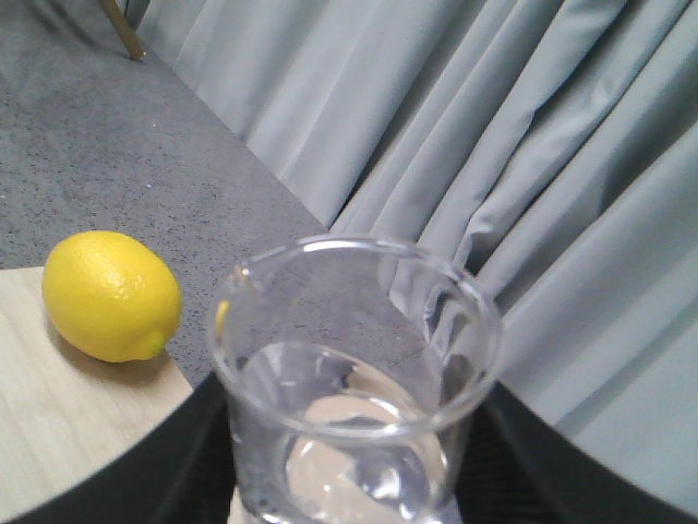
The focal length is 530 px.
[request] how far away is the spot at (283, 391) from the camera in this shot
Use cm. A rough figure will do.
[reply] 12 centimeters
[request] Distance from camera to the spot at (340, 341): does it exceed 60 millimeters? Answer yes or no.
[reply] yes
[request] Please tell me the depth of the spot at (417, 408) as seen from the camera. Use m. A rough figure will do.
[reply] 0.12 meters
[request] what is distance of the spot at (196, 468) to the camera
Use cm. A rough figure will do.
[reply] 8 centimeters
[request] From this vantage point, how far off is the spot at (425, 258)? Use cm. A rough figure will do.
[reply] 10 centimeters
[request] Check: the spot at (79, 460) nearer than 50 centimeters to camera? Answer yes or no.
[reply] yes
